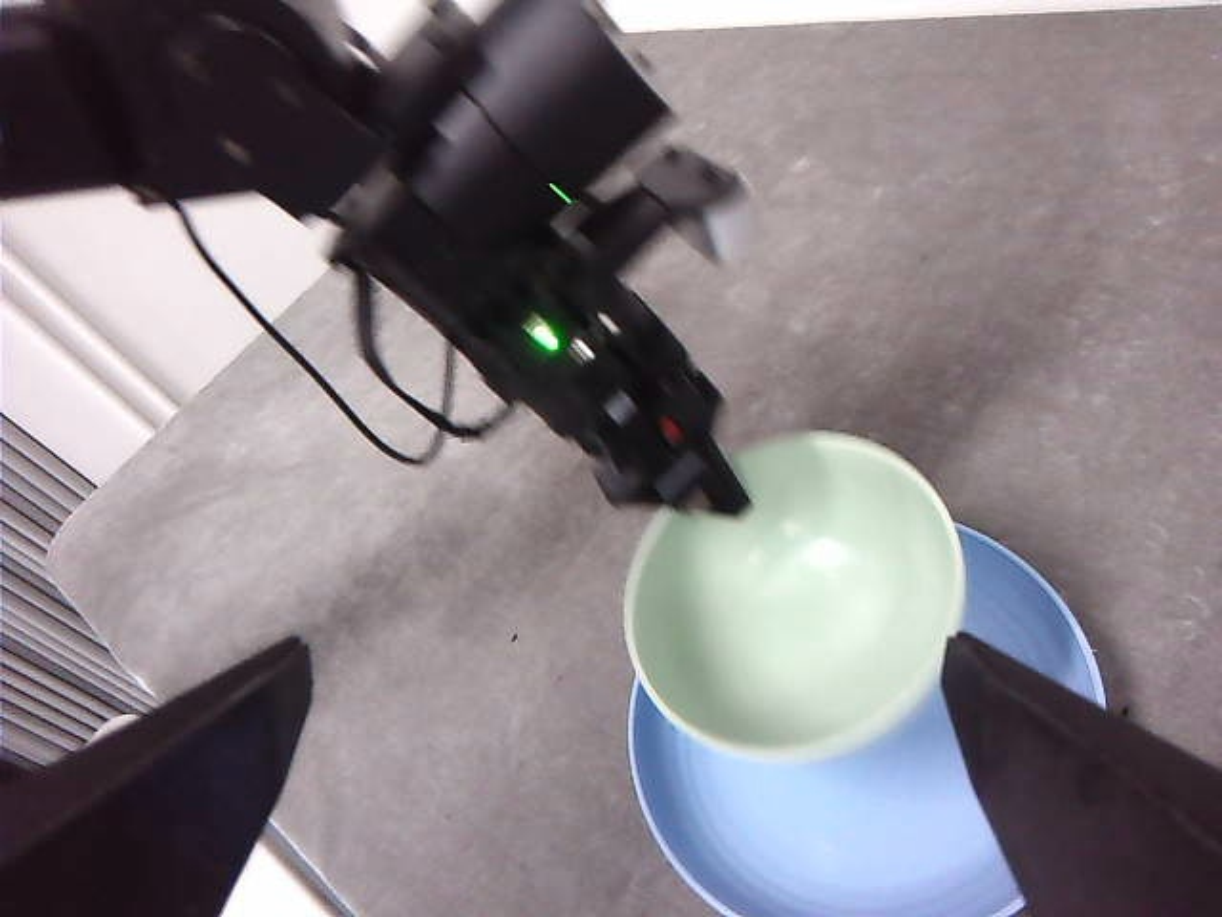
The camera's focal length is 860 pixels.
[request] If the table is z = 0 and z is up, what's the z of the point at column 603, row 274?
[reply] Approximately 22.3 cm.
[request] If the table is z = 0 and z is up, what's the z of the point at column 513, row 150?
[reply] Approximately 27.3 cm.
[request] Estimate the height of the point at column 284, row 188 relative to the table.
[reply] Approximately 28.9 cm.
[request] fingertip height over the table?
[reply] Approximately 27.8 cm.
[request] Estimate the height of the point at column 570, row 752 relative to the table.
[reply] Approximately 0.0 cm.
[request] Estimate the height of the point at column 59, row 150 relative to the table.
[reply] Approximately 32.6 cm.
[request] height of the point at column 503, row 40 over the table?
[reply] Approximately 29.8 cm.
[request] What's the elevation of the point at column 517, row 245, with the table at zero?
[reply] Approximately 24.4 cm.
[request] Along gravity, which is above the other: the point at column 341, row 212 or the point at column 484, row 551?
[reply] The point at column 341, row 212.
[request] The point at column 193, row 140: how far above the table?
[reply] Approximately 31.2 cm.
